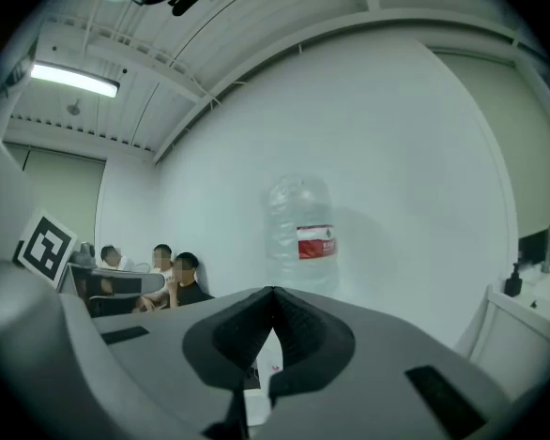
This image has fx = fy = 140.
Can you tell how far the point at (181, 204) is from the camera? Use a full sentence.
Answer: As far as I can tell, the point at (181, 204) is 58.9 in from the camera.
camera to the point at (344, 144) distance pls
Use a full sentence.
Answer: The camera sees the point at (344, 144) at a depth of 24.4 in.
Is the point at (226, 163) less than 100 in away from where the picture was taken? Reply YES or NO.
Answer: YES
